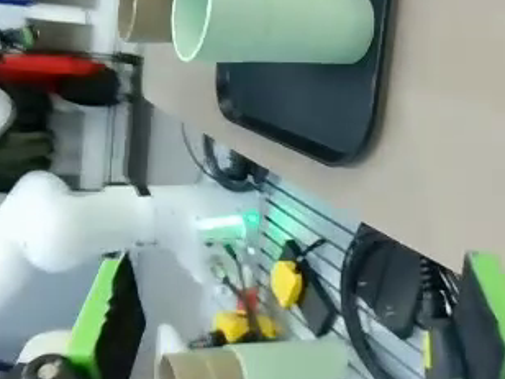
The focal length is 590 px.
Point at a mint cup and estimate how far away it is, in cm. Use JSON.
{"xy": [240, 12], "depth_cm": 43.5}
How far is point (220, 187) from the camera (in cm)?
103.1
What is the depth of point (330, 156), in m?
0.541
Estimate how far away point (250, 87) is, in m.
0.717
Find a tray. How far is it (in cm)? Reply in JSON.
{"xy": [317, 110], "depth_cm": 58.1}
